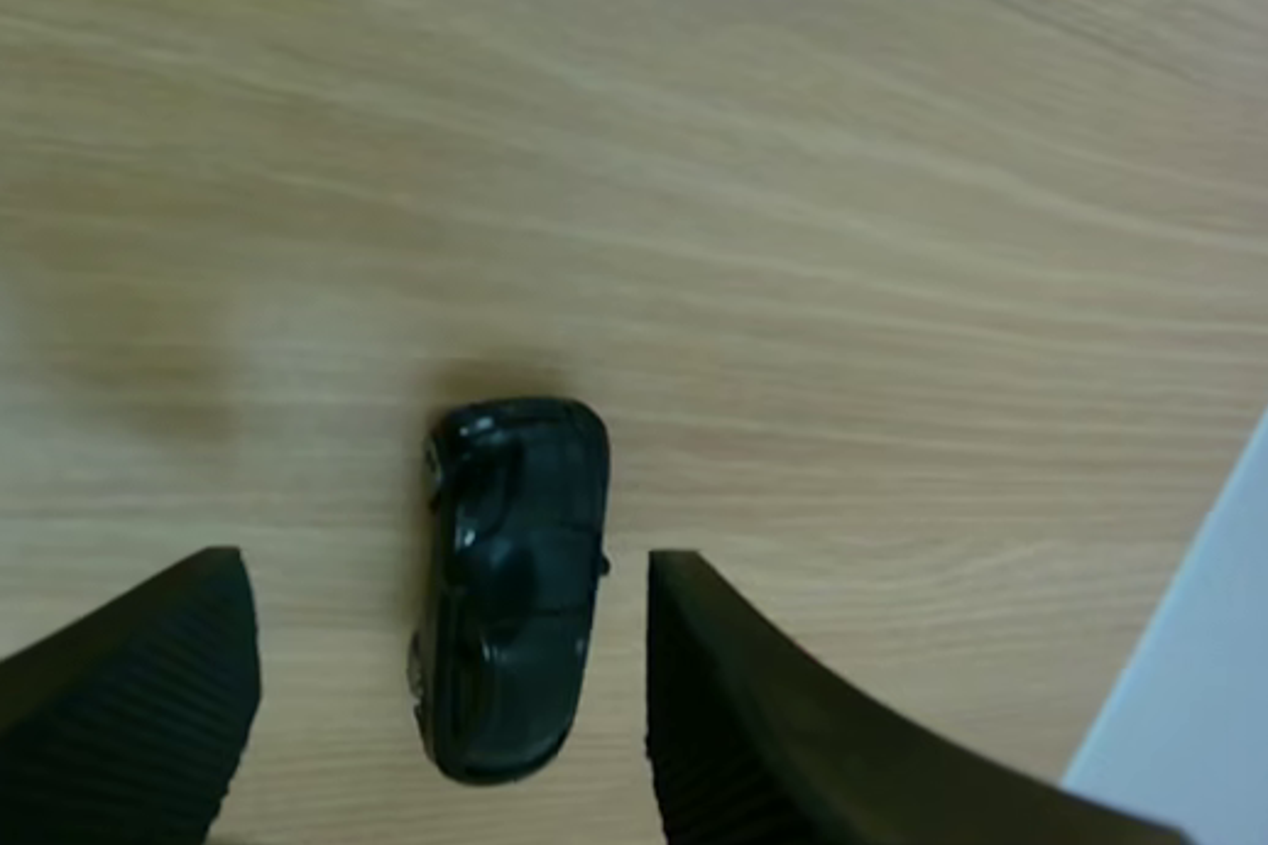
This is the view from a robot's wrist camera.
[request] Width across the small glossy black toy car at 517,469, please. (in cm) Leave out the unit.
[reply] 2.6
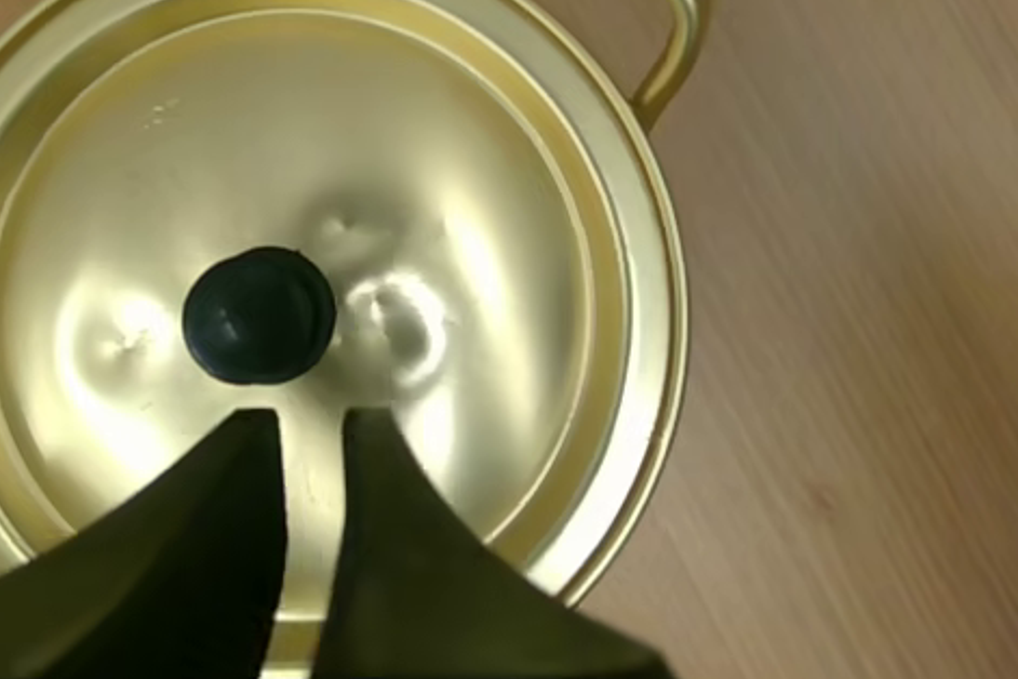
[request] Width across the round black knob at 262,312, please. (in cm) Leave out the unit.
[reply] 2.7
